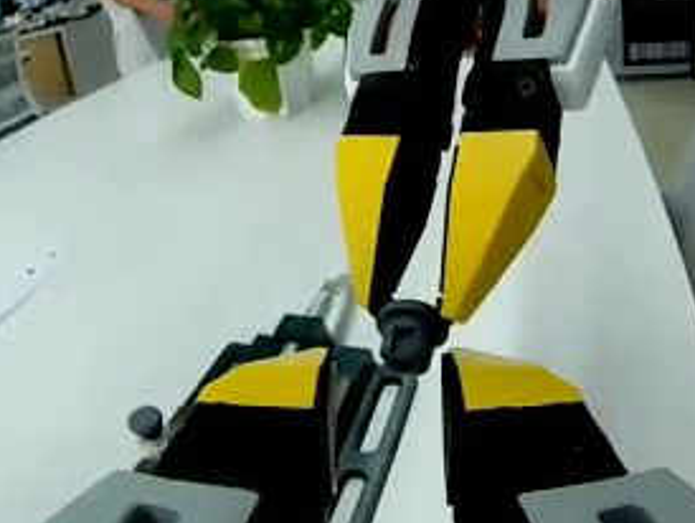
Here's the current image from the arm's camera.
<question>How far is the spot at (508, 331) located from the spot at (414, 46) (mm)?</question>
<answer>~251 mm</answer>
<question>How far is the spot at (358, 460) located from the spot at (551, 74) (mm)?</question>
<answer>~229 mm</answer>
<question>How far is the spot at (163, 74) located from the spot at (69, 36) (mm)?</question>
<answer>~4142 mm</answer>
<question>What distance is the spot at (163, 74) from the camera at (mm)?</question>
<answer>~1302 mm</answer>
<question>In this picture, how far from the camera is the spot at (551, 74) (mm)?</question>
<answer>~125 mm</answer>
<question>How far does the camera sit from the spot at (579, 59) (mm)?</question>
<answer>~123 mm</answer>
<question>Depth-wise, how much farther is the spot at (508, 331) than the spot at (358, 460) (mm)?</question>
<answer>~72 mm</answer>
